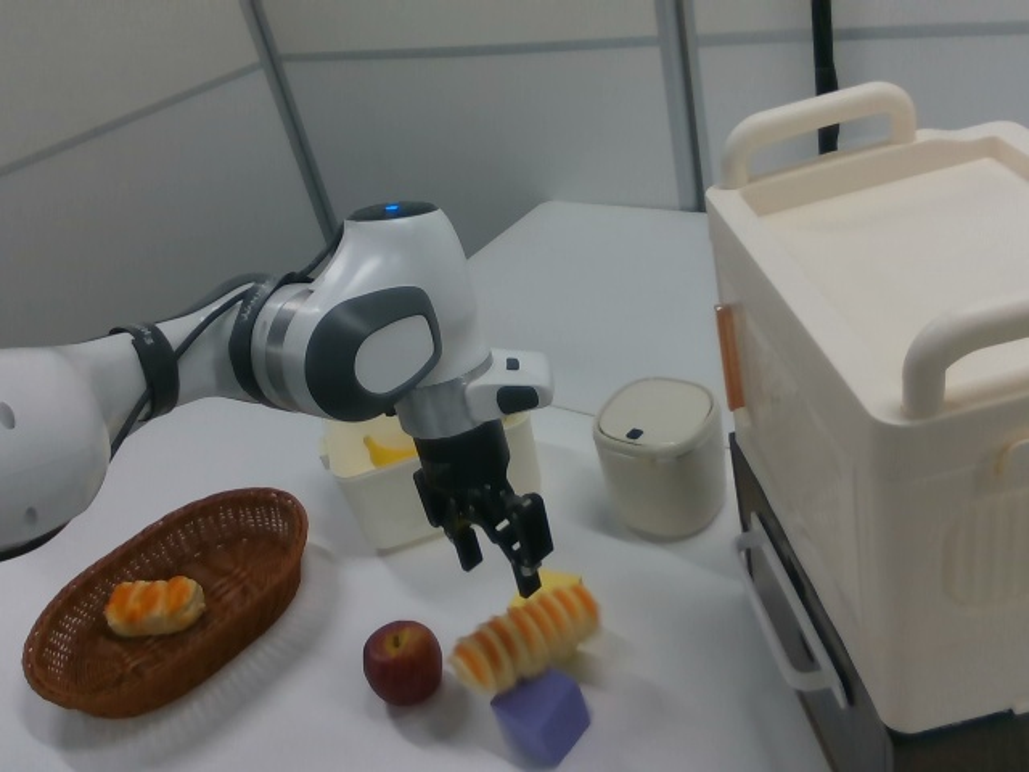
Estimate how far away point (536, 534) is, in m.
0.797
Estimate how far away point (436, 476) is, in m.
0.794
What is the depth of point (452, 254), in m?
0.721
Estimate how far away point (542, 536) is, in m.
0.808
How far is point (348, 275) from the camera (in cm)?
67.6
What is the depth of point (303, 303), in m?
0.672
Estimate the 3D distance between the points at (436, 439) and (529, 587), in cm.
15.7
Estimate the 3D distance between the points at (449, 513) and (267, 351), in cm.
25.0
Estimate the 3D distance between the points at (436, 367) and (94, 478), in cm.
27.1
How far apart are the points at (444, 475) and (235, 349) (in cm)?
19.4
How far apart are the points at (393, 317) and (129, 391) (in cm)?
18.4
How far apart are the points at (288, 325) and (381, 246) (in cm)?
8.6
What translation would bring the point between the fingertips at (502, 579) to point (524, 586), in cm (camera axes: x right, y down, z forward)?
2.0, -0.2, -3.9
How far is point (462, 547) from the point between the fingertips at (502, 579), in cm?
4.7
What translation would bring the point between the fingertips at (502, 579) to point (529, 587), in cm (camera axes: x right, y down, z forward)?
2.4, -0.2, -4.3
